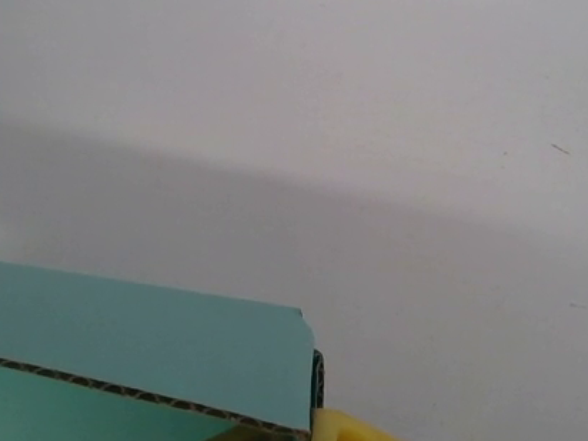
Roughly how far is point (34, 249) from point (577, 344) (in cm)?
21.1

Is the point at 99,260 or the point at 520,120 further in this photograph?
the point at 520,120

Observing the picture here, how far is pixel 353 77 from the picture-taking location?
0.252 meters

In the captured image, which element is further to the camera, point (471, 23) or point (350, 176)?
point (471, 23)

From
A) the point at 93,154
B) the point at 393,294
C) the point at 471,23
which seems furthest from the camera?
the point at 471,23

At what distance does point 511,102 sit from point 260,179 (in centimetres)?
11.7

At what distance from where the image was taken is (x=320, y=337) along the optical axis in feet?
0.675

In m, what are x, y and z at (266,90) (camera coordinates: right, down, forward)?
(-0.012, -0.057, 0.248)

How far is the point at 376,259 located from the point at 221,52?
0.119m

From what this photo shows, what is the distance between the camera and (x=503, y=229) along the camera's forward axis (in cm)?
22.3

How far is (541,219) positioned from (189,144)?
0.489 feet

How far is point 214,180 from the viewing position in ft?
0.758

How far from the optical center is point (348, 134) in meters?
0.240

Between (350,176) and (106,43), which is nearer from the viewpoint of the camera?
(350,176)

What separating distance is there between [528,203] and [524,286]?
0.118 feet

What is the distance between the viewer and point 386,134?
0.787 feet

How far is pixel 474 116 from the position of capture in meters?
0.244

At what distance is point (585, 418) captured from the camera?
0.195 metres

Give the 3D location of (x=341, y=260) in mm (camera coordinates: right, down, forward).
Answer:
(19, 16, 218)

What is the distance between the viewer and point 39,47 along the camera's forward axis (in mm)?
257

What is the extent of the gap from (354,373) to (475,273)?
62 mm

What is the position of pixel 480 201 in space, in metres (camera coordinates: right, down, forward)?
(0.077, -0.008, 0.228)

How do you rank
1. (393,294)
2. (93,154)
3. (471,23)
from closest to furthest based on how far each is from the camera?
(393,294) < (93,154) < (471,23)
